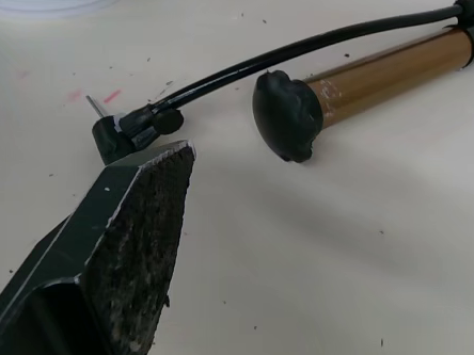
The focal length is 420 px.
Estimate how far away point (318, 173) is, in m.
0.21
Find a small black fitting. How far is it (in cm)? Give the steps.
Position in the image: (288, 114)
Endpoints: (273, 71), (303, 161)
Span in the image = sqrt((303 - 273)^2 + (161 - 71)^2) = 95 px
Actual span ≈ 4.6 cm
Distance from the camera = focal length * actual span / span in the image = 420 * 4.6 / 95 = 20.3 cm
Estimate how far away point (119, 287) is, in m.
0.06
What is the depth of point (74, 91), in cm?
23.1
